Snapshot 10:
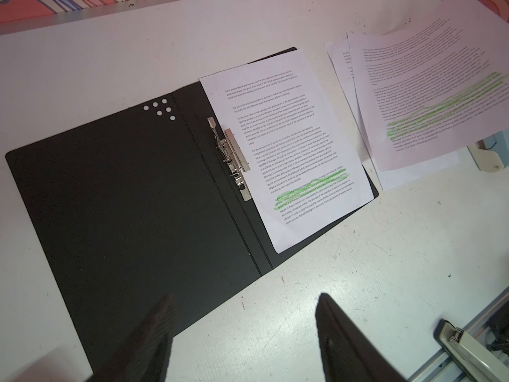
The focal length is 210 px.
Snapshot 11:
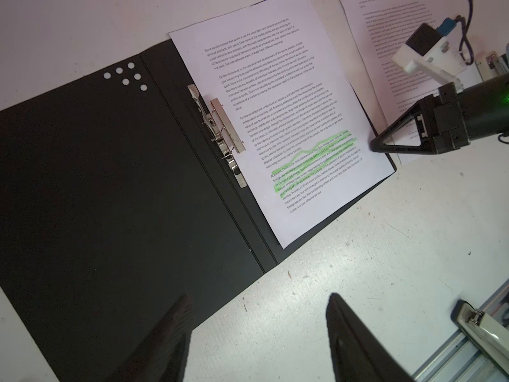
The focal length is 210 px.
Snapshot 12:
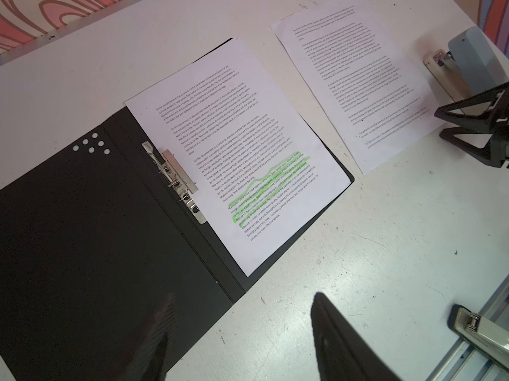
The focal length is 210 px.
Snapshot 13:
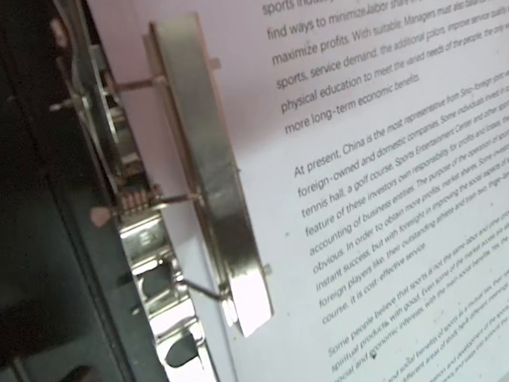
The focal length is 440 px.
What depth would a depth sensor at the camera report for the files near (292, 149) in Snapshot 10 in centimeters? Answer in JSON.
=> {"result_cm": 37.6}
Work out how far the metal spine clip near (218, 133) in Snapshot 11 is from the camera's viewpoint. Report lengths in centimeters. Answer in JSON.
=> {"result_cm": 28.2}
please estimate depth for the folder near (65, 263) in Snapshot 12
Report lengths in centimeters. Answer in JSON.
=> {"result_cm": 25.6}
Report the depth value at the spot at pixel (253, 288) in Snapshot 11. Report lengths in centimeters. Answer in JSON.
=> {"result_cm": 27.6}
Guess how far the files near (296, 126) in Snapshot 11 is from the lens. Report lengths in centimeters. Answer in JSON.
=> {"result_cm": 30.6}
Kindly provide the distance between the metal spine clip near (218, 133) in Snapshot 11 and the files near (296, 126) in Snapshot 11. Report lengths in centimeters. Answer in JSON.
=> {"result_cm": 11.2}
